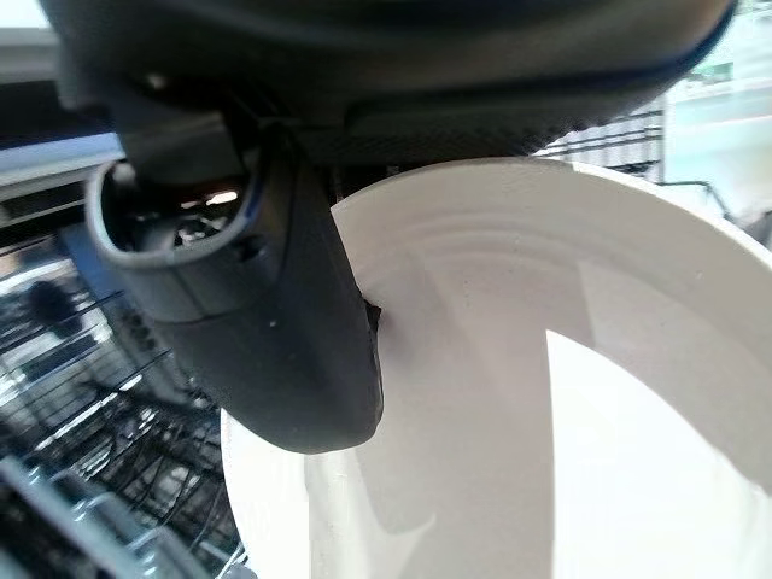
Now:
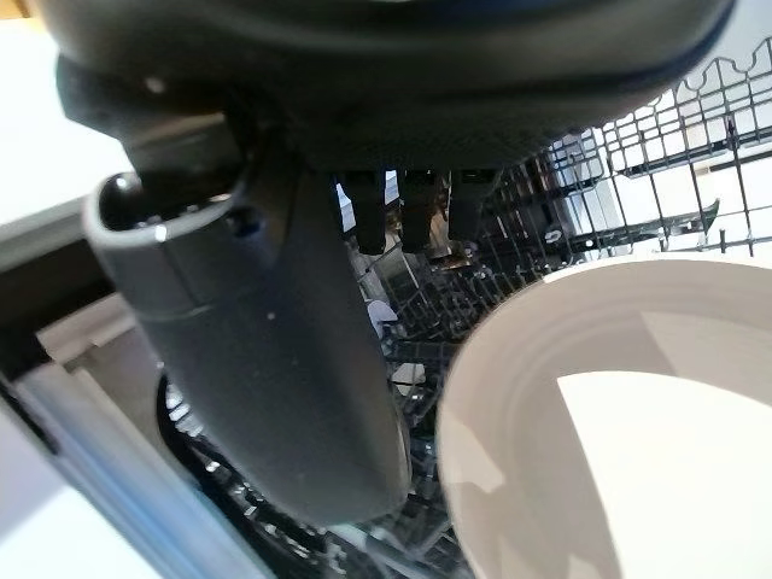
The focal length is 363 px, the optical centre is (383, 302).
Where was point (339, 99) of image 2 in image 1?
on the gripper
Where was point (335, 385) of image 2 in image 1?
on the gripper
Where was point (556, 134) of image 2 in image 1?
on the gripper
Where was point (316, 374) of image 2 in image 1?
on the gripper
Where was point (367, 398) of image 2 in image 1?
on the gripper
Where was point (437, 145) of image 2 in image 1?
on the gripper
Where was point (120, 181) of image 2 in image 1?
on the gripper
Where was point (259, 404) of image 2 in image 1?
on the gripper
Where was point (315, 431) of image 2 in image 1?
on the gripper
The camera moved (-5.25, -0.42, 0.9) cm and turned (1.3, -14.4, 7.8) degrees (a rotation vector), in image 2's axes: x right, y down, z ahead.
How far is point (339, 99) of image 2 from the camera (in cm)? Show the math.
Same point in image 1: it moves with the camera, so can't triangulate
Depth by eye ≈ 5.1 cm
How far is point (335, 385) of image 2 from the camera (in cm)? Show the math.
Same point in image 1: it moves with the camera, so can't triangulate
Depth by eye ≈ 7.0 cm
